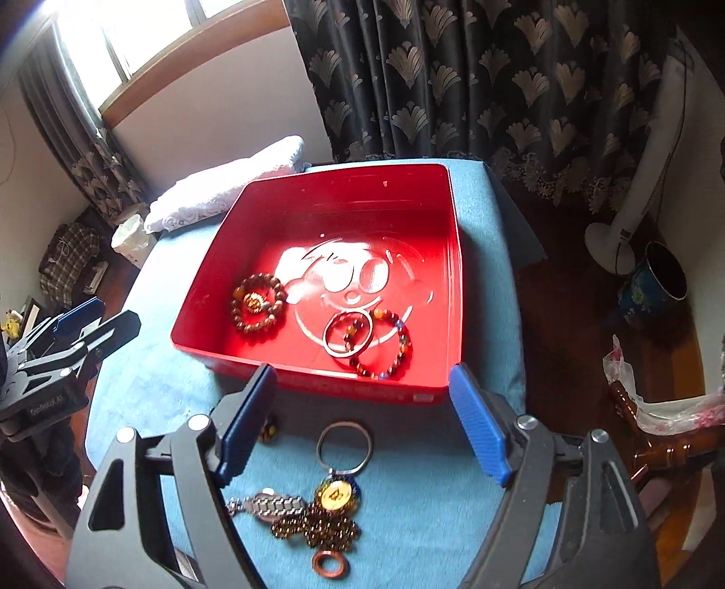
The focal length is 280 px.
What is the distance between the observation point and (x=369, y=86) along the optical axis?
2.087 ft

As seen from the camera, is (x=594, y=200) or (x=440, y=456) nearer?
(x=440, y=456)

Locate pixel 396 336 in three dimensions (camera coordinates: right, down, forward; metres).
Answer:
(0.029, 0.035, 0.248)

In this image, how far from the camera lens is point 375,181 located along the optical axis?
0.296m

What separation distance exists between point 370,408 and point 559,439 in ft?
0.563

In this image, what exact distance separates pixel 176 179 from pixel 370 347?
1567 millimetres

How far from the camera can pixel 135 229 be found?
1.017 metres

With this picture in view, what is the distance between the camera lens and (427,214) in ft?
1.033

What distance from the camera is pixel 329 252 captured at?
1.028 feet

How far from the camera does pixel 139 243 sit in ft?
3.489

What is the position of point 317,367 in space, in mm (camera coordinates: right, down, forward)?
(-42, 64, 246)

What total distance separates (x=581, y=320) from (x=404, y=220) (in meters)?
0.780

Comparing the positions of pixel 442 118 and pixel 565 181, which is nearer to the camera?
pixel 442 118

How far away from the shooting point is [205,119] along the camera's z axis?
84.7 centimetres

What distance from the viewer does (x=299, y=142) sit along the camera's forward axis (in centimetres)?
42.8

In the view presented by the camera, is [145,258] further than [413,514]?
Yes

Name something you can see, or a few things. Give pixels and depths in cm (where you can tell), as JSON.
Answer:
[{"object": "key ring", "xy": [345, 446]}, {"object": "round gold pendant", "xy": [337, 491], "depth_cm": 18.0}, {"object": "small copper ring", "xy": [331, 567]}]

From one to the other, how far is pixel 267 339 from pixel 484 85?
0.839 meters
